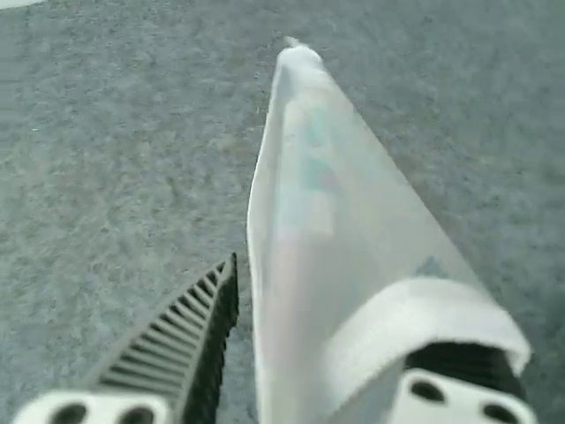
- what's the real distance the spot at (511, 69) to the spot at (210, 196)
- ~26.9 centimeters
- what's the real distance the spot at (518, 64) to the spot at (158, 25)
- ~31.1 centimeters
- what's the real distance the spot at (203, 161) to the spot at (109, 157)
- ~7.3 centimeters
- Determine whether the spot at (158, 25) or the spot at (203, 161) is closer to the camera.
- the spot at (203, 161)
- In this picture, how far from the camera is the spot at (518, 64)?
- ~33.4 centimeters
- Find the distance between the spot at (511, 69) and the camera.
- ~33.3 centimeters
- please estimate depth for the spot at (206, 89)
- ~32.8 centimeters
